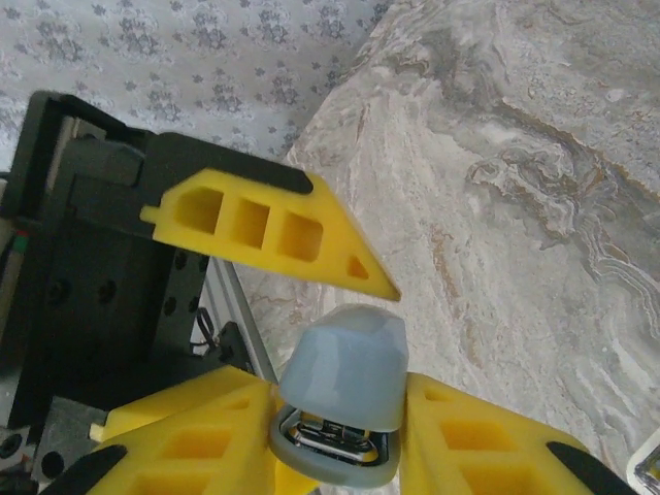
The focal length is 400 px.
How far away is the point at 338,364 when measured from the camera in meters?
0.079

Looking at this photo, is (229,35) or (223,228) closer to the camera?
(223,228)

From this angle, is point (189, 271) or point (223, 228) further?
point (189, 271)

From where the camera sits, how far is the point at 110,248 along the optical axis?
0.109m

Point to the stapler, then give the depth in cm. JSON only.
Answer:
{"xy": [345, 371], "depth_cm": 7.9}

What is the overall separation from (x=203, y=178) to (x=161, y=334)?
0.224 ft

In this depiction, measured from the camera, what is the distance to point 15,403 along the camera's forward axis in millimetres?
91

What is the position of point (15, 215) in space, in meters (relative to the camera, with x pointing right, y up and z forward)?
(-0.077, 0.008, 0.097)

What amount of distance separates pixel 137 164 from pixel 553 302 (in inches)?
9.74

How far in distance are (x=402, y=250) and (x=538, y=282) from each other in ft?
0.399

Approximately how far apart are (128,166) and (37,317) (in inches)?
1.60

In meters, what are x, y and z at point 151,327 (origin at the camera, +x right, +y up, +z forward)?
(-0.060, -0.026, 0.132)

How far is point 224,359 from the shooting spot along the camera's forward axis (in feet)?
1.580

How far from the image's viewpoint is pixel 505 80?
343mm

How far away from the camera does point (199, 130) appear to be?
22.90 inches

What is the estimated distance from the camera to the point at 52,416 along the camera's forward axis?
3.75 inches

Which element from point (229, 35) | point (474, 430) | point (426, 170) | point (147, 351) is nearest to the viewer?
point (474, 430)

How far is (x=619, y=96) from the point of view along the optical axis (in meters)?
0.268
